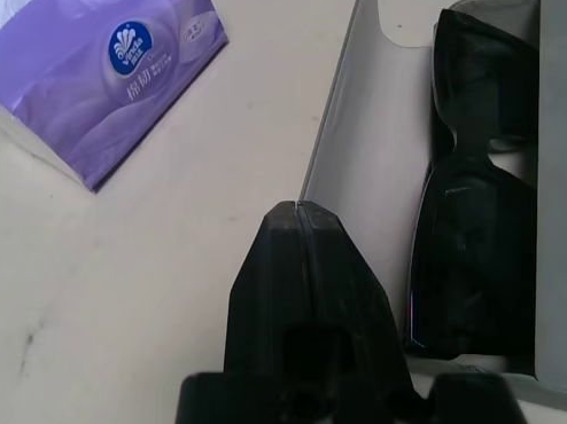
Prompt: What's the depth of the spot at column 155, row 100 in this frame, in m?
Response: It's about 0.229 metres away.

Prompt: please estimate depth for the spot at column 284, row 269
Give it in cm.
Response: The spot at column 284, row 269 sits about 8.5 centimetres away.

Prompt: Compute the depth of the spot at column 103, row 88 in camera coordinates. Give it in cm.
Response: I'd say 20.4 centimetres.

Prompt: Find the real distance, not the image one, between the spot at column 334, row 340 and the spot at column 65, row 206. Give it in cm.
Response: Estimated: 19.7 centimetres.

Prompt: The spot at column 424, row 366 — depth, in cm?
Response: 13.5 centimetres.

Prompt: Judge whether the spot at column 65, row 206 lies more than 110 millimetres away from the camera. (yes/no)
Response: yes

